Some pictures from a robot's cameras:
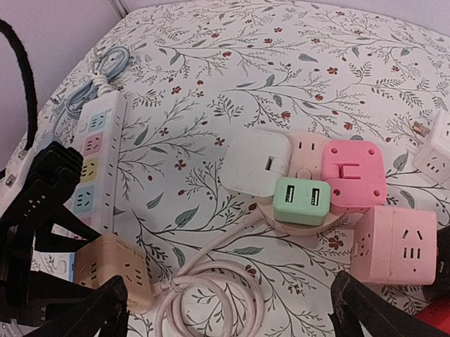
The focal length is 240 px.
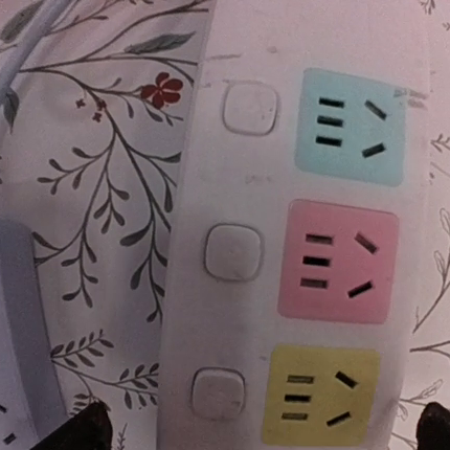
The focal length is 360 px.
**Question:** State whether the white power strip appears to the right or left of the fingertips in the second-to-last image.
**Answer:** Left

